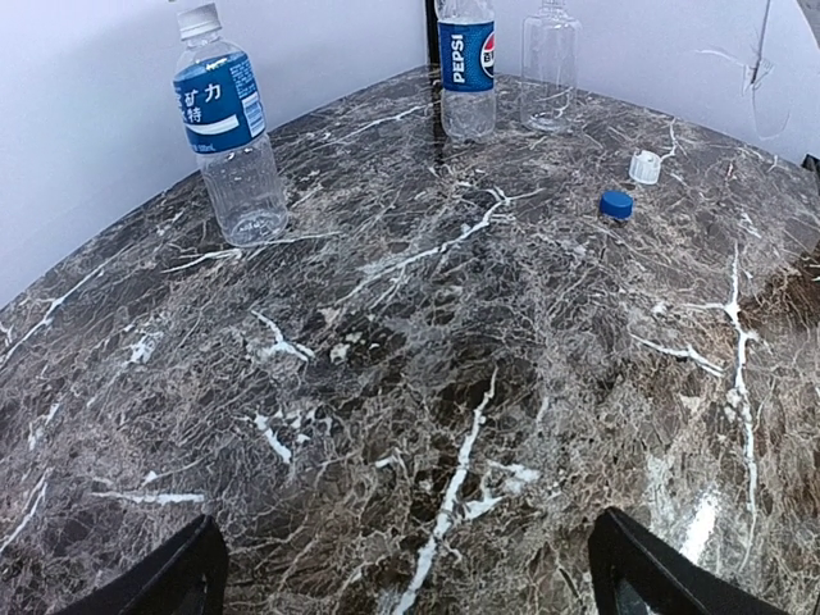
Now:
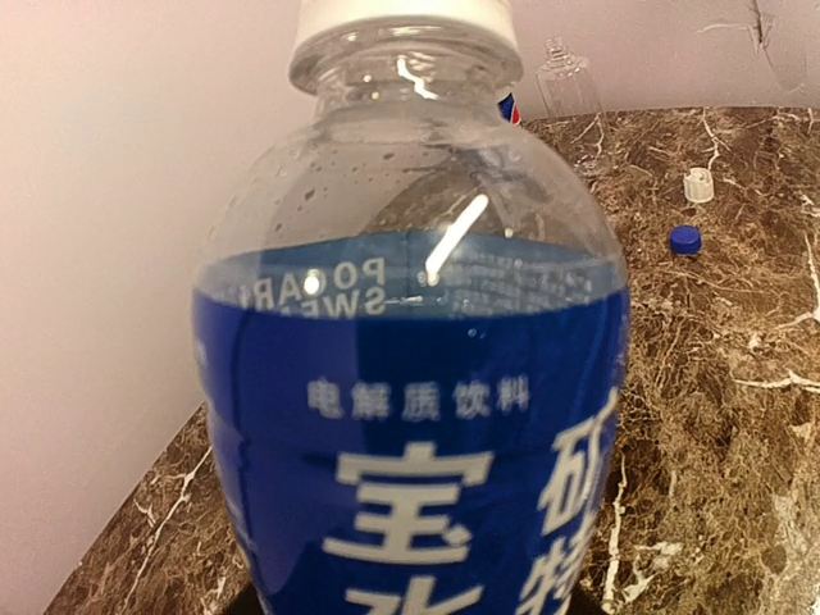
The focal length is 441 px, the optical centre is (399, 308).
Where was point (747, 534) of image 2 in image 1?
[612, 484]
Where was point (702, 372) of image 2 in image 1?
[599, 316]
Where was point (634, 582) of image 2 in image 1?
[479, 498]
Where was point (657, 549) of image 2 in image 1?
[512, 470]
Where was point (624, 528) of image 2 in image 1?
[480, 439]
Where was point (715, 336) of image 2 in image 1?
[621, 290]
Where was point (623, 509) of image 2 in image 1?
[483, 419]
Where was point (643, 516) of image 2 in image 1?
[504, 433]
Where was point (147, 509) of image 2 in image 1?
[8, 328]
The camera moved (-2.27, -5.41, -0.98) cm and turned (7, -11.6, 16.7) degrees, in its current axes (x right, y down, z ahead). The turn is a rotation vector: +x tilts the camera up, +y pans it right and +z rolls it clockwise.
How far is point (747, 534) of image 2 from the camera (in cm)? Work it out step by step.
Match in image 1: (612, 484)
Lens distortion: too large to triangulate
Depth ≈ 16.8 cm
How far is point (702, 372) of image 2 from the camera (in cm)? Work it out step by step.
Match in image 1: (599, 316)
Lens distortion: too large to triangulate
Depth ≈ 25.5 cm
